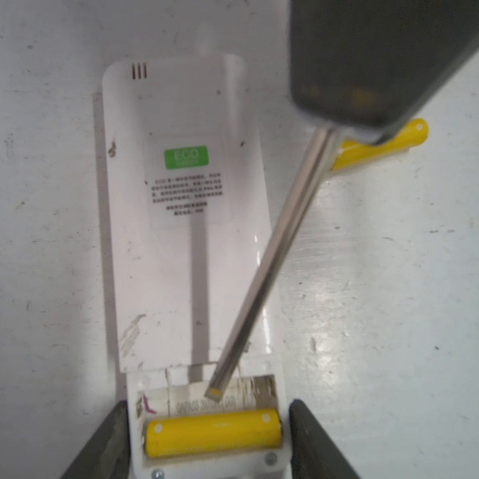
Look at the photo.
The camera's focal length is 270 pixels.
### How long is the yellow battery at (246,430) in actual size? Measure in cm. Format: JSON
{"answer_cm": 4.2}

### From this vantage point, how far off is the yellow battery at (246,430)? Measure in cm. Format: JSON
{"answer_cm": 8.4}

